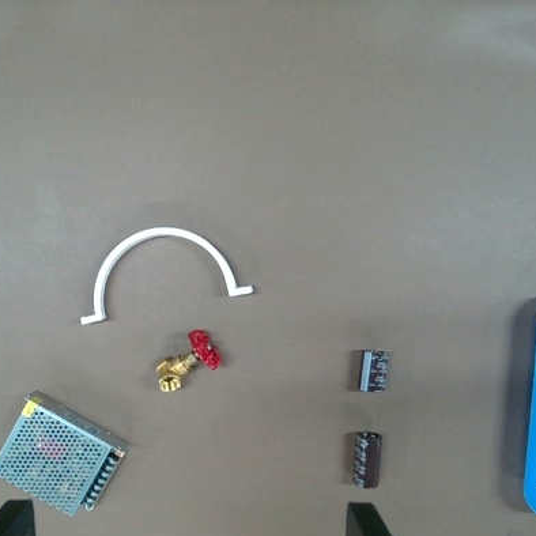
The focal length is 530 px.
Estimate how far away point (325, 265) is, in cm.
62.4
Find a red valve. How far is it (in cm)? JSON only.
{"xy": [206, 353], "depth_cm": 59.3}
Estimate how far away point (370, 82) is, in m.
0.605
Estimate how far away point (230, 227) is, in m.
0.620
